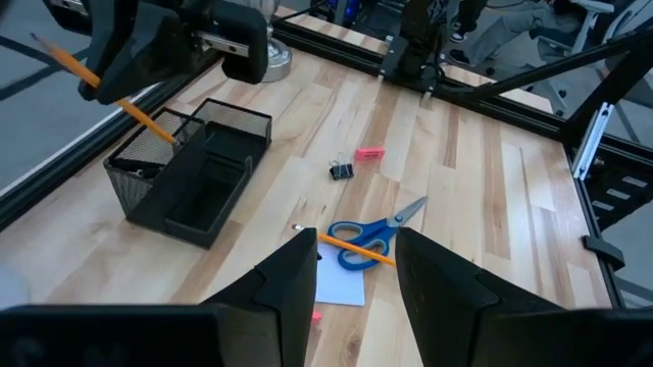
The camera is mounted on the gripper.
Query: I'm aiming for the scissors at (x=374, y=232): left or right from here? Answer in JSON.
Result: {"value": "right"}
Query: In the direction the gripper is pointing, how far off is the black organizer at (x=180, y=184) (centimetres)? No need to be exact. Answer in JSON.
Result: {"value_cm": 26}
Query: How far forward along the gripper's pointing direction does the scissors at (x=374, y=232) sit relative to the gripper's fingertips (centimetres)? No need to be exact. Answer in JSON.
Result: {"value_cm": 30}
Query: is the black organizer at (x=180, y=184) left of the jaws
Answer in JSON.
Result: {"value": true}
